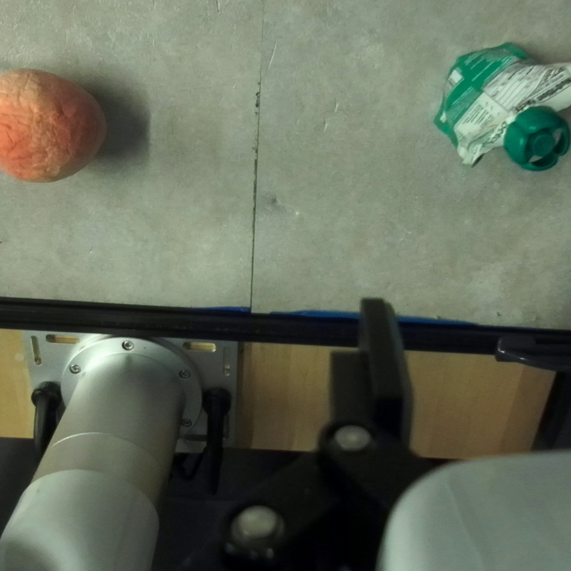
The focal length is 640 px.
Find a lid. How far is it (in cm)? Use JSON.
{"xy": [537, 140], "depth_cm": 32.4}
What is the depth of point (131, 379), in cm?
51.8
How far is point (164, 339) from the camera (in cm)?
56.3
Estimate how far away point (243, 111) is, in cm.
46.8
